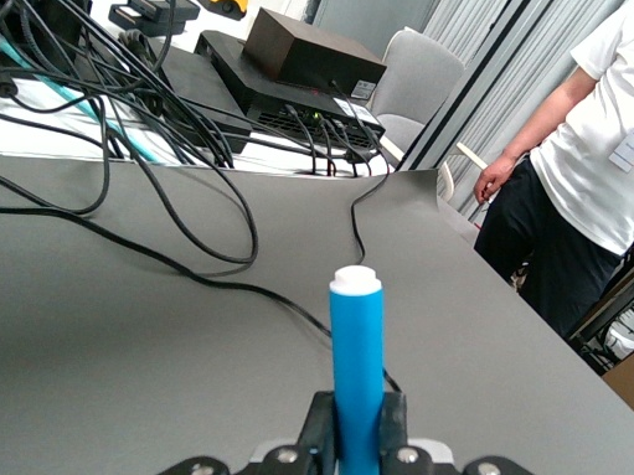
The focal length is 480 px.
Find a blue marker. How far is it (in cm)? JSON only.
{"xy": [355, 370], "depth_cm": 14.0}
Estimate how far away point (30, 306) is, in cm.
27.9
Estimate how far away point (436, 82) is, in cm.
161.7
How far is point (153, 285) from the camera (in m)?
0.341
